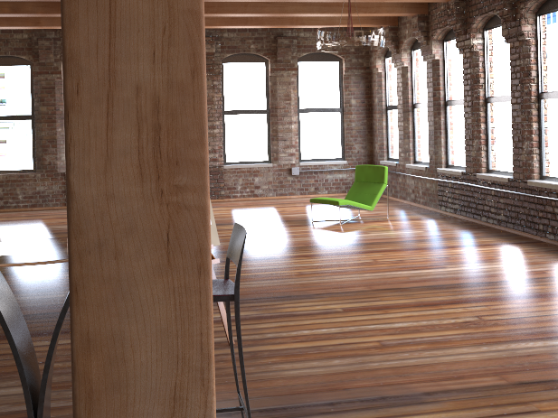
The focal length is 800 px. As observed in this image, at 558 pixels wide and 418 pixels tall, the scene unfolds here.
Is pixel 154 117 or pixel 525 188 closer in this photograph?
pixel 154 117

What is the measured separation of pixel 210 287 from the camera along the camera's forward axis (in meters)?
1.72

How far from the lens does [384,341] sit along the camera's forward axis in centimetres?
536

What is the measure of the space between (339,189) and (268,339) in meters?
10.5

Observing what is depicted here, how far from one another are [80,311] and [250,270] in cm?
643

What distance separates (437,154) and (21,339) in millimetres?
9721

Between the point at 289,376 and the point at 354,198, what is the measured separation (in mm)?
7424

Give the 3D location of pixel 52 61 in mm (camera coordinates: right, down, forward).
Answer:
(-4149, -2690, 14534)

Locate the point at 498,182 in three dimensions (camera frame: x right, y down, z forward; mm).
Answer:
(2863, -341, 10397)

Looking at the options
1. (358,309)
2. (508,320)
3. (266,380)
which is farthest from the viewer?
(358,309)

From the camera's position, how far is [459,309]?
6182 mm

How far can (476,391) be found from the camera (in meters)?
4.35

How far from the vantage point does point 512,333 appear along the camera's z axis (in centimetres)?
545

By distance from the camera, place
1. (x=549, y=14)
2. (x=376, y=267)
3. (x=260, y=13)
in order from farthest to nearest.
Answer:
1. (x=260, y=13)
2. (x=549, y=14)
3. (x=376, y=267)

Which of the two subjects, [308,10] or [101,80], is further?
[308,10]

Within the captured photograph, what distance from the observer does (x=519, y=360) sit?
15.9ft

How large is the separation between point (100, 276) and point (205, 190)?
277mm

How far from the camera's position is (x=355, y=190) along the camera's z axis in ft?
39.6

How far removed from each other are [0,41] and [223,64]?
4.10 metres

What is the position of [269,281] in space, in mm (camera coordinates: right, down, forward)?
(-90, 662, 7509)

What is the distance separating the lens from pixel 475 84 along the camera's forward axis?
1099 centimetres

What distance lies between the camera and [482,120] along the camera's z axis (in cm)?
1098

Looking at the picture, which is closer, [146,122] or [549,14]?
[146,122]
